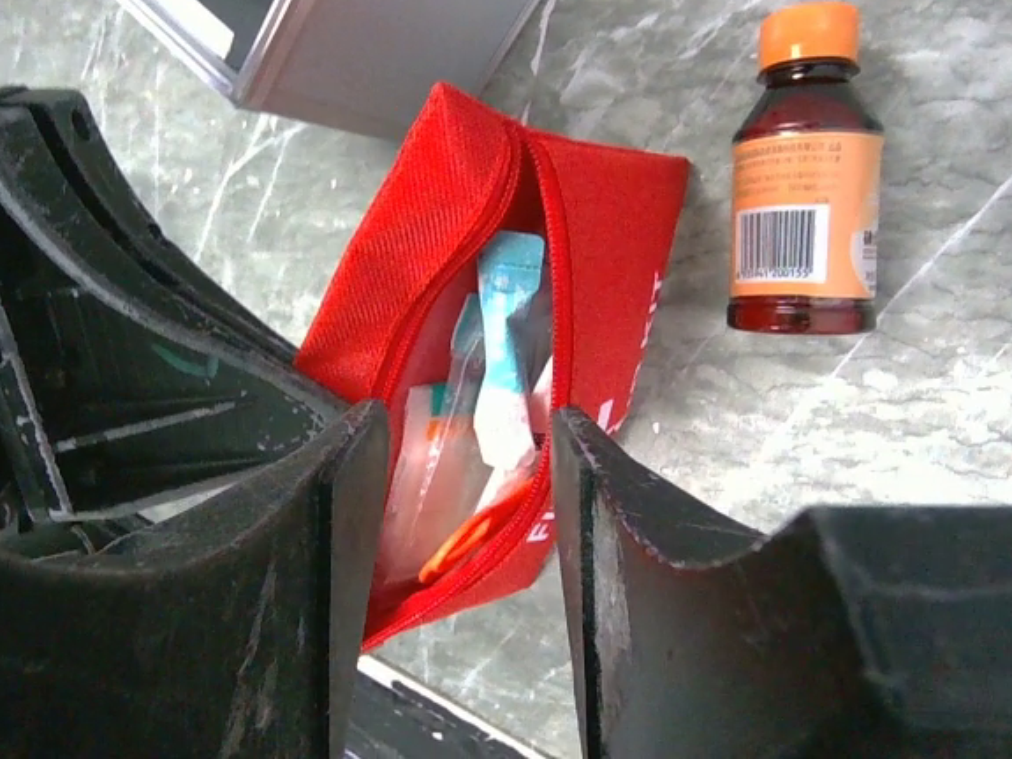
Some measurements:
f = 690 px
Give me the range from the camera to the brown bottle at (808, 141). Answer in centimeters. Approx. 20 cm.
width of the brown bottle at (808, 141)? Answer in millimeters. Approx. 41 mm.
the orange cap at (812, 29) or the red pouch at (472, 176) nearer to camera The red pouch.
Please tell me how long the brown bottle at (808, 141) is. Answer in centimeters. Approx. 10 cm.
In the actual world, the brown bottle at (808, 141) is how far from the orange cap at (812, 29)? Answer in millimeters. Approx. 37 mm.
